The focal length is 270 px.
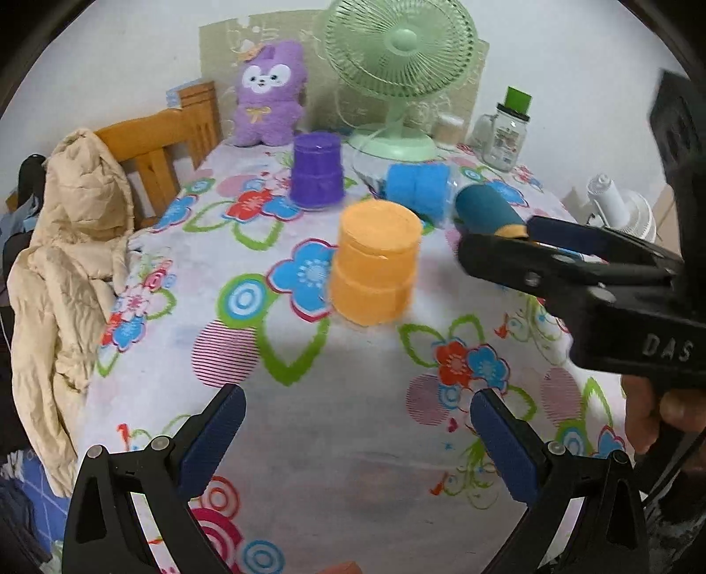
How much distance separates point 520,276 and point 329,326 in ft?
0.501

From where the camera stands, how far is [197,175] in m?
0.351

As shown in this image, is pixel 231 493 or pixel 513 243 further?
pixel 231 493

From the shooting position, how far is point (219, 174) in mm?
351

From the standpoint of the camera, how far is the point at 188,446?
6.5 cm

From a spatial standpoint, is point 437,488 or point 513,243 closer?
point 513,243

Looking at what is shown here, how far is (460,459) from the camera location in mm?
155

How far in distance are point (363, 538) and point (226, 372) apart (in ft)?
0.488

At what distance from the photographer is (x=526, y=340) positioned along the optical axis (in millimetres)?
216

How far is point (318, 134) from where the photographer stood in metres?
0.261

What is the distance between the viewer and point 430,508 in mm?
135

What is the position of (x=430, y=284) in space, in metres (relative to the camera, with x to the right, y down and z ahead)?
(0.069, -0.022, 0.245)

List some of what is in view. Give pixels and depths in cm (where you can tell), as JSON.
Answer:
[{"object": "green lid", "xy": [518, 100]}, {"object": "green desk fan", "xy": [399, 66]}, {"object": "orange cup", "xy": [375, 261], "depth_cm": 15.9}, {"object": "beige jacket", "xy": [66, 265]}, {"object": "flowered tablecloth", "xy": [309, 420], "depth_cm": 16.7}, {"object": "purple plush toy", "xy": [269, 95], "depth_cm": 34.4}]

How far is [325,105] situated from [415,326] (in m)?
0.511

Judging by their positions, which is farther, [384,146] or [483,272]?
[384,146]

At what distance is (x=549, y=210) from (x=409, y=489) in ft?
1.639

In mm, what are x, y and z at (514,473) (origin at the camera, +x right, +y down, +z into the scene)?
(52, 54, 66)

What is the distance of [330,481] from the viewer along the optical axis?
0.144 meters
